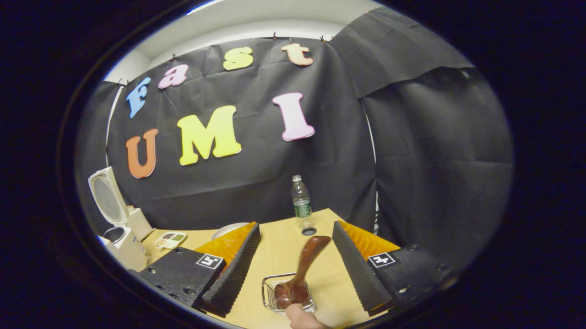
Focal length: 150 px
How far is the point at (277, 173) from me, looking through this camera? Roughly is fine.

71 centimeters

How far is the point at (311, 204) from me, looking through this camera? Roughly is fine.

75 centimeters

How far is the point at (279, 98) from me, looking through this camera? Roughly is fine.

70 centimeters

